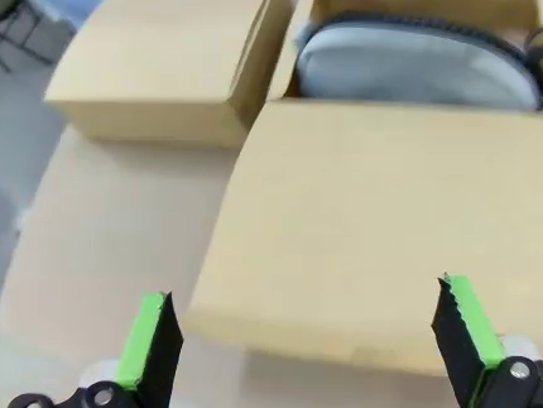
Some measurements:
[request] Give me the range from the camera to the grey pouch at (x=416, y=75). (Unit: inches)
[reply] ~13.2 inches.
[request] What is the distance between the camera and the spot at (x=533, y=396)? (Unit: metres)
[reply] ~0.079 metres.
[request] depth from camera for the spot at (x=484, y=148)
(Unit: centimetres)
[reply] ~27.9 centimetres.
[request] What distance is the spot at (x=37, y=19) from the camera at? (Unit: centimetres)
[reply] ~213.9 centimetres.
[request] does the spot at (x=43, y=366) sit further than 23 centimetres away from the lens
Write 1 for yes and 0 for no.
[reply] 1
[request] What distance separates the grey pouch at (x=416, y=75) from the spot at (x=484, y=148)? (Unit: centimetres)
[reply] ~8.9 centimetres.
